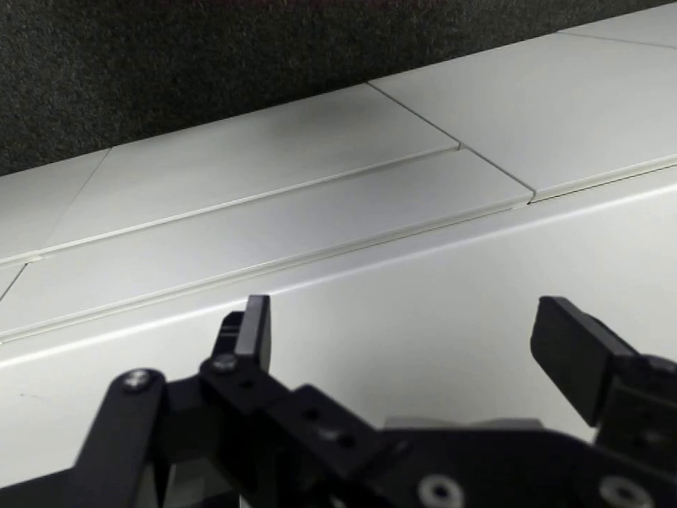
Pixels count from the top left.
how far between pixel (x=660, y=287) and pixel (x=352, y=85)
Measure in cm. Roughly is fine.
90 centimeters
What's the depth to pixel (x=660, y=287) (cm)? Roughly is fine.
56 centimeters
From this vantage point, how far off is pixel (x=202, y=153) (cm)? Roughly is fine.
95 centimeters
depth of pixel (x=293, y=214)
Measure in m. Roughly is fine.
0.62 meters
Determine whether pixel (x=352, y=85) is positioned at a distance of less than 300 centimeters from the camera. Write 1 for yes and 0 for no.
1
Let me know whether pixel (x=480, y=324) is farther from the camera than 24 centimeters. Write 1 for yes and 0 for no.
1
